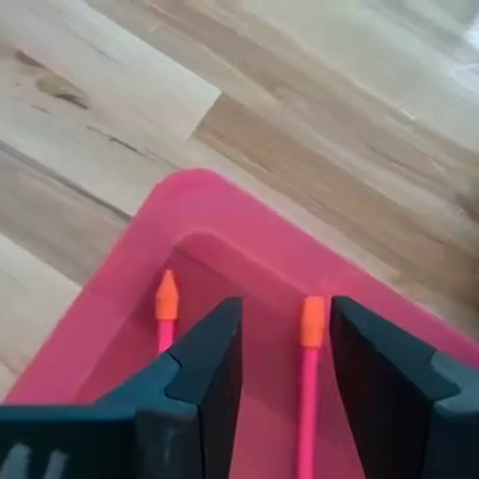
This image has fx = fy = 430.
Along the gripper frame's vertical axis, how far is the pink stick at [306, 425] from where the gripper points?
0.108 m down
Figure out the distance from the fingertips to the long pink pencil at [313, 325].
Approximately 0.120 m
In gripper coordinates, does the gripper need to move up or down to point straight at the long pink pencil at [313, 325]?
Down
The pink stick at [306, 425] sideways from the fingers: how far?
0.017 m to the right
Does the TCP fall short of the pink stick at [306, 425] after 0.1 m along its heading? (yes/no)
No
